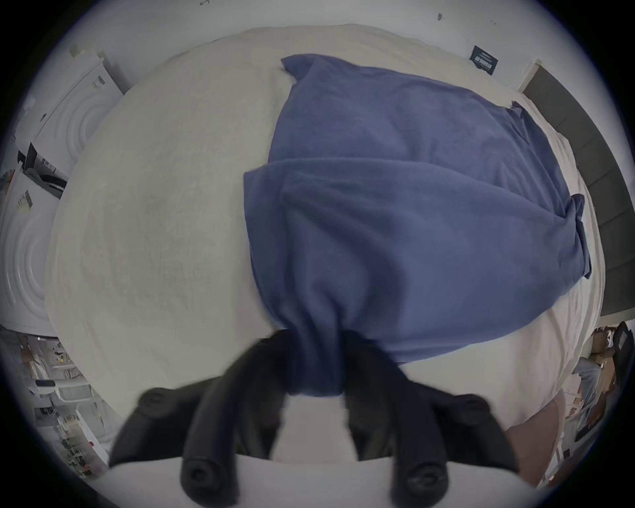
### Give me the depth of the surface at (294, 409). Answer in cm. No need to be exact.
about 10cm

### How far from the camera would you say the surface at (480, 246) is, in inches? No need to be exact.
about 4in

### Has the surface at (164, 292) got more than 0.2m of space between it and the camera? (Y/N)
N

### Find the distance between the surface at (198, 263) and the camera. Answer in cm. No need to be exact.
about 12cm

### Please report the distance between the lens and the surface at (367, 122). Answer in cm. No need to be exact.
about 14cm

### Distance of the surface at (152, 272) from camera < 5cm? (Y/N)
N

